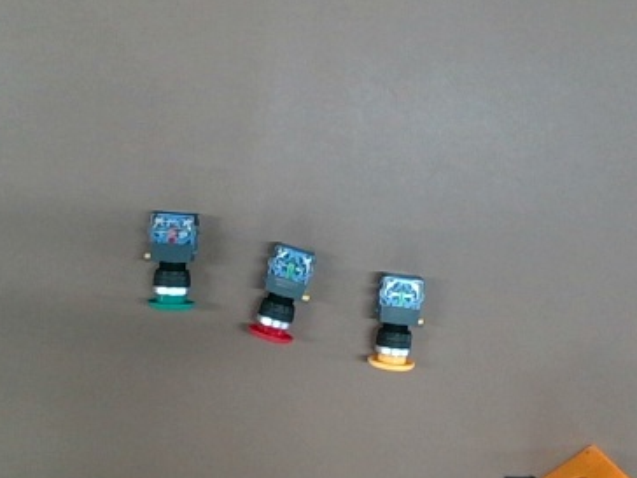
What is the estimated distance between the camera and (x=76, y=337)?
1.876ft

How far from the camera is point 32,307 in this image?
569mm

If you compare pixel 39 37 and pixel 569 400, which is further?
pixel 569 400

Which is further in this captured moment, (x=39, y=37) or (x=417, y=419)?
(x=417, y=419)

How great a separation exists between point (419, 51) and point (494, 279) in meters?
0.201

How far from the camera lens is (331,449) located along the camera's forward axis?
1.924 ft

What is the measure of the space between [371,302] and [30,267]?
0.283 m

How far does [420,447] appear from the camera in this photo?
0.588 m

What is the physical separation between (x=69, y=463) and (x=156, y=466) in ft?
0.242

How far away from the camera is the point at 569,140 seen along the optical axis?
22.09 inches

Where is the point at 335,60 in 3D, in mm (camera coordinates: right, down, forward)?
(14, -145, 551)

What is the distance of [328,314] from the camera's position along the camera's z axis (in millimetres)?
574

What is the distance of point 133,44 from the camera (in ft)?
1.794

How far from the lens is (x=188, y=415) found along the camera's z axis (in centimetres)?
58.1

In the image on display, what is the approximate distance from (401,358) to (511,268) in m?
0.123

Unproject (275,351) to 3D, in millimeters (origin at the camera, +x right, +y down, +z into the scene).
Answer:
(-36, 95, 577)

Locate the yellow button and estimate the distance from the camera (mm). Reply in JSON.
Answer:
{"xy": [396, 323], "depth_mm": 551}
